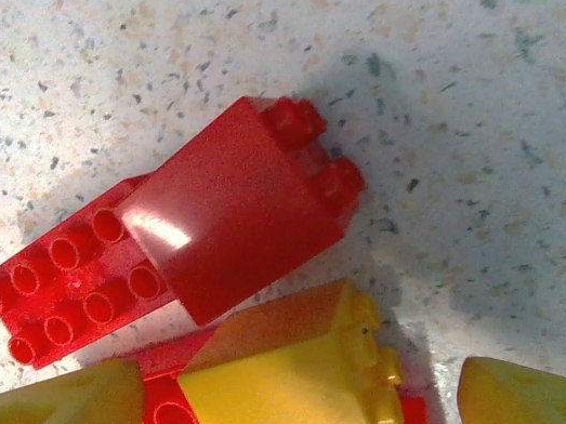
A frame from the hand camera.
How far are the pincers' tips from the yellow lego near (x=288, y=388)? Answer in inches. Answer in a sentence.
The gap between the jaw tips and the yellow lego near (x=288, y=388) is about 0.2 in.

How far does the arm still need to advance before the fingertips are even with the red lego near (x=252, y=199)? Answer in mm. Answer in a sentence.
Looking down the gripper's axis, the fingertips are behind the red lego near (x=252, y=199) by 6 mm.

